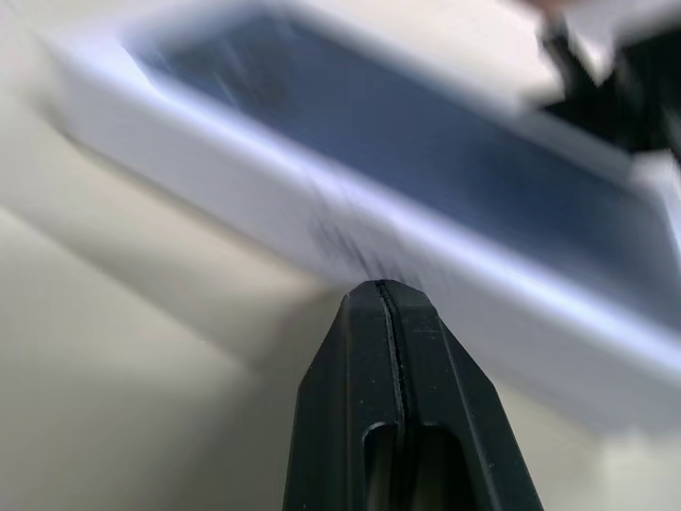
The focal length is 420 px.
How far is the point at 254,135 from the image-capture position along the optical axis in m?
0.093

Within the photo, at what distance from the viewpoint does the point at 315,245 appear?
9.5 cm

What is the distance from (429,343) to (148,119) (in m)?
0.079

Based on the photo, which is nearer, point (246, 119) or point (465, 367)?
point (465, 367)

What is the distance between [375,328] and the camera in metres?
0.070

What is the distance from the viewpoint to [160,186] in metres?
0.108

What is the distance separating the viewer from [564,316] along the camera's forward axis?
0.275 feet

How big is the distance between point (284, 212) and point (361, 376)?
0.045m

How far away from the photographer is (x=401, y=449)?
58 millimetres

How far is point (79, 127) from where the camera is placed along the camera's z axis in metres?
0.108

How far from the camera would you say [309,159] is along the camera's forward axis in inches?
4.00

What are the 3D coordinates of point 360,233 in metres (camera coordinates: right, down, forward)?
(0.004, -0.005, 0.088)

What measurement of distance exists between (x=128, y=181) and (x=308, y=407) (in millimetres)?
87

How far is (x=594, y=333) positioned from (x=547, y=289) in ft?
0.041

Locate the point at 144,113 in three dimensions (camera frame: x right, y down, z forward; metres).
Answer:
(-0.045, -0.033, 0.095)

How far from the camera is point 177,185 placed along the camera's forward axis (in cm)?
10.4

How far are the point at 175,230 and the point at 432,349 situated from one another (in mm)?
76

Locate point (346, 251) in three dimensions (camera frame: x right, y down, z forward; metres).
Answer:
(0.001, -0.001, 0.092)

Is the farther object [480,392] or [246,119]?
[246,119]

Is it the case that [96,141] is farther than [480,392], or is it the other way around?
[96,141]

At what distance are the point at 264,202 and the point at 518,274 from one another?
0.187 feet
